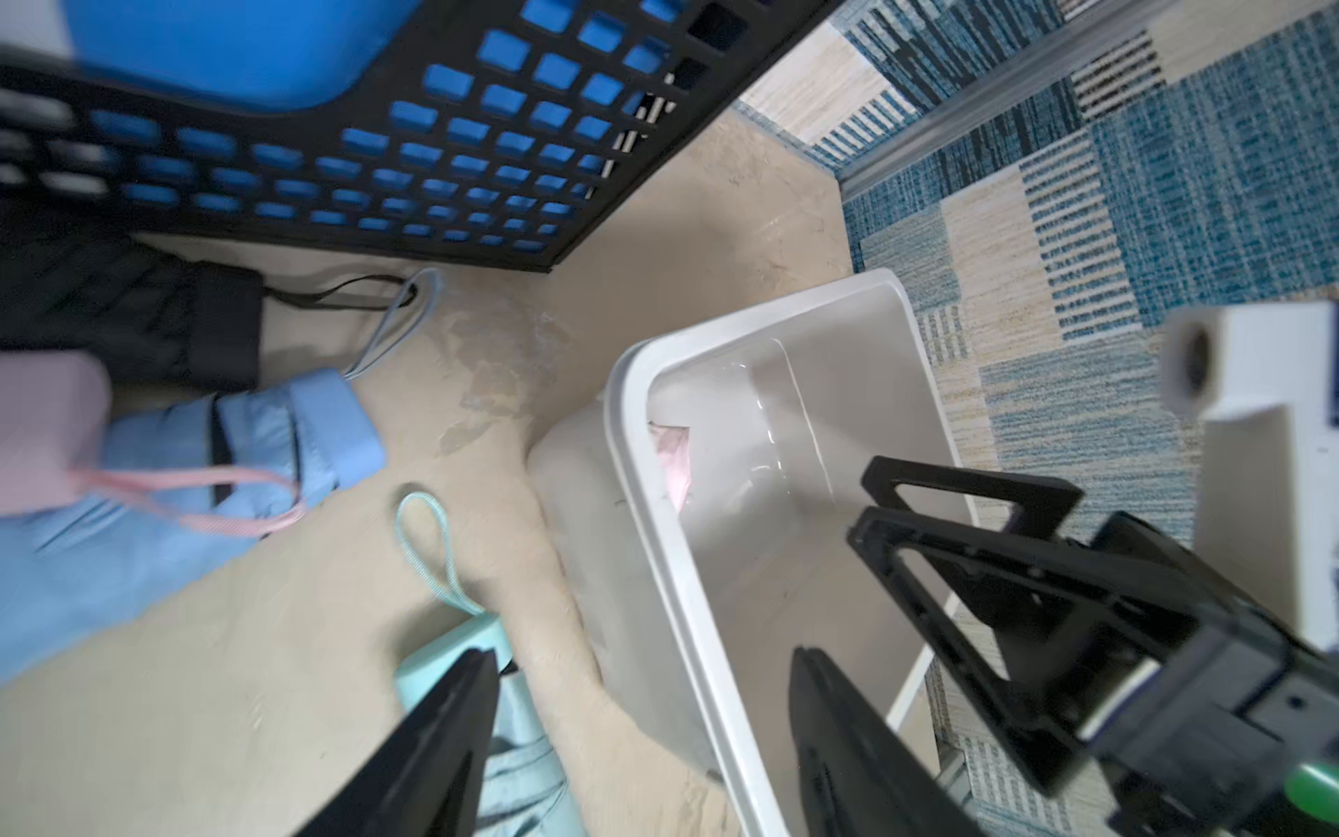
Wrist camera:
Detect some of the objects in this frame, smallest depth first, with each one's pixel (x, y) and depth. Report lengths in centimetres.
- blue plastic container: [261, 55], 15.9 cm
- black plastic basket: [502, 134], 20.6 cm
- teal folded umbrella: [526, 791], 22.7 cm
- blue patchwork rug: [1042, 255], 53.3 cm

